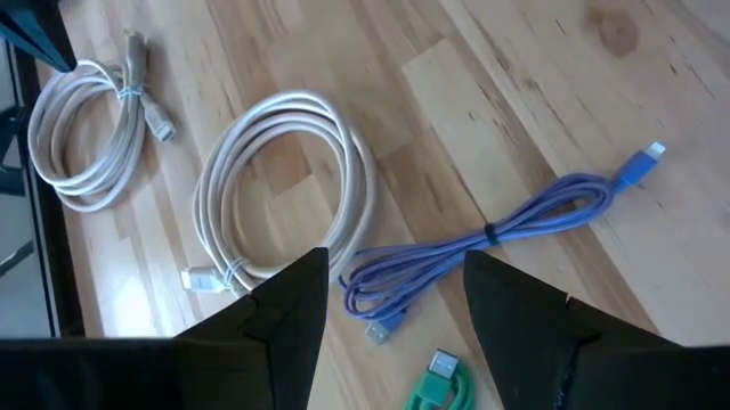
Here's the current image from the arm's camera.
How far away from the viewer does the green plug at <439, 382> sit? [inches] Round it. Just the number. 8
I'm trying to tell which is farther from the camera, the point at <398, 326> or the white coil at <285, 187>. white coil at <285, 187>
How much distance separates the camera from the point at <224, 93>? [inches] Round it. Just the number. 12
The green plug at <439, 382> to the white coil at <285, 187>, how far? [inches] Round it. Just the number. 7
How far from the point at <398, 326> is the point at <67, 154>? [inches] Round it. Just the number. 16
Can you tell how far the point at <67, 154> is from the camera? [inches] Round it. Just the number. 15
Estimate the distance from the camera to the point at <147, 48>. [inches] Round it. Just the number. 14
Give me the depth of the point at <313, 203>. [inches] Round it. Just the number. 10
